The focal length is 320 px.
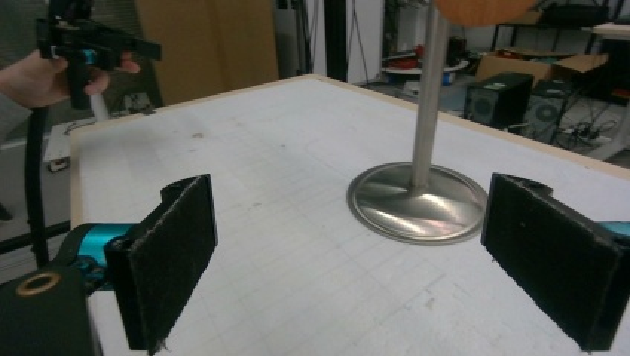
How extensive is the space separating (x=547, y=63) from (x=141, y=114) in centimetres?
263.3

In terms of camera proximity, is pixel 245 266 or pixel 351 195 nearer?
pixel 245 266

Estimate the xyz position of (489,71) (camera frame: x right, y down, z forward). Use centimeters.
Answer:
(137.5, -83.2, 252.3)

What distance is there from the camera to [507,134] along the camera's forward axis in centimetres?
46.2

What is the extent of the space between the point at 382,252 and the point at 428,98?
0.463 ft

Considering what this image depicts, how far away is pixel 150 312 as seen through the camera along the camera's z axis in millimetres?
64

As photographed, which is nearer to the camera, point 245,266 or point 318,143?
point 245,266

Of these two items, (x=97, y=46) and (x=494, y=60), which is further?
(x=494, y=60)

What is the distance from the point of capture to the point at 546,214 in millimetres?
73

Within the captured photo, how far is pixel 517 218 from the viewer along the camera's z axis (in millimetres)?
83

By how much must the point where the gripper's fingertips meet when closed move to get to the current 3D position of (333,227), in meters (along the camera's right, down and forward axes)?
(0.009, 0.042, 0.201)

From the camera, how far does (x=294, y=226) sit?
318mm

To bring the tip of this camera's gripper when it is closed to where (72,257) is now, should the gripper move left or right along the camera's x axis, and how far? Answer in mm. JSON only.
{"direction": "left", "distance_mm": 58}

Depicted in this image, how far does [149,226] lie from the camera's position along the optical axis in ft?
0.217

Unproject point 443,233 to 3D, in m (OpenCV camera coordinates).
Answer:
(0.116, 0.050, 0.289)

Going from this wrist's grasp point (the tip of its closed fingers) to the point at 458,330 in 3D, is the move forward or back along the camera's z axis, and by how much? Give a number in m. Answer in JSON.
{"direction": "forward", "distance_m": 0.103}

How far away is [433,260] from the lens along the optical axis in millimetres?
270

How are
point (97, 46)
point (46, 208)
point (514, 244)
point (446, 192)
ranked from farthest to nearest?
point (46, 208)
point (97, 46)
point (446, 192)
point (514, 244)

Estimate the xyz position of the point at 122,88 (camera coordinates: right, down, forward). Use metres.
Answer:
(-1.428, -0.665, 2.385)

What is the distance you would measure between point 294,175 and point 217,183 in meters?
0.096

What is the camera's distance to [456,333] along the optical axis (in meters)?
0.214

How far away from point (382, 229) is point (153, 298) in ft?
0.843

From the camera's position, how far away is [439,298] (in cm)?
23.7

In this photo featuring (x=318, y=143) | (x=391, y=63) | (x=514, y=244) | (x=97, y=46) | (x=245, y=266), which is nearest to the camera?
(x=514, y=244)

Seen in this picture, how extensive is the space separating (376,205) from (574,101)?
2.758 meters

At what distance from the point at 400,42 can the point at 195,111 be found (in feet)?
9.747

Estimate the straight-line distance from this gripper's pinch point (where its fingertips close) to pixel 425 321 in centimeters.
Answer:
16.0
